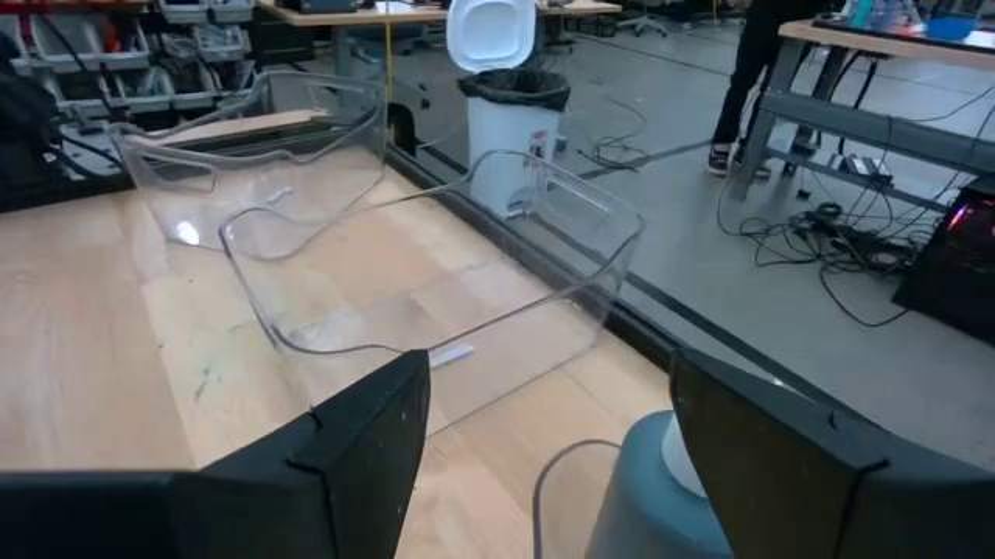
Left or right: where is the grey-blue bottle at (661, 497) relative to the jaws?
Right
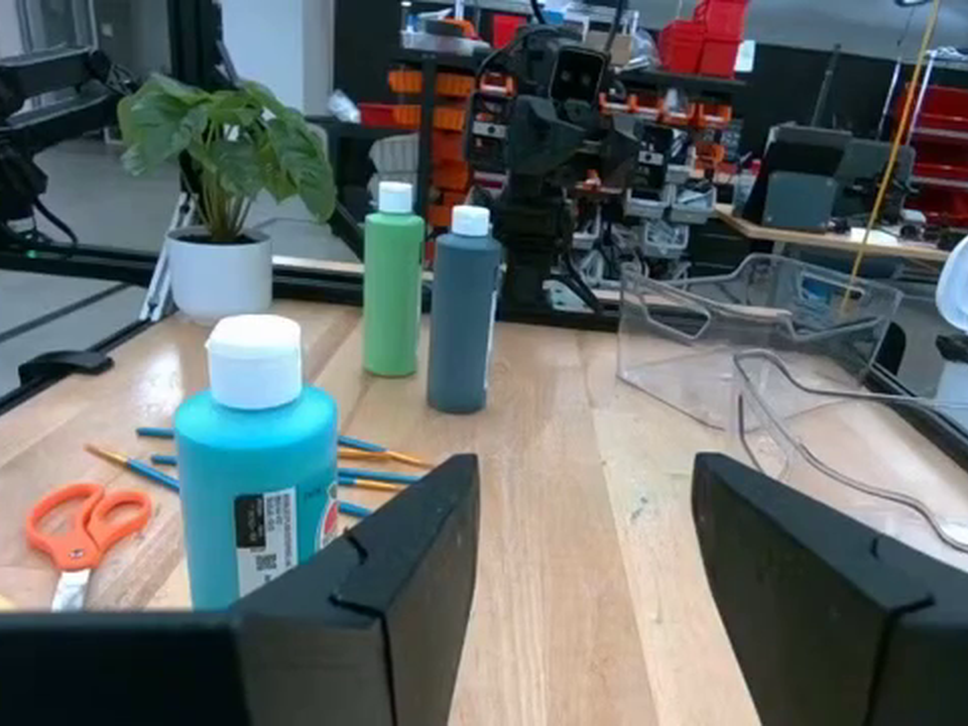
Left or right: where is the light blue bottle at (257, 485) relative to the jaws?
Left
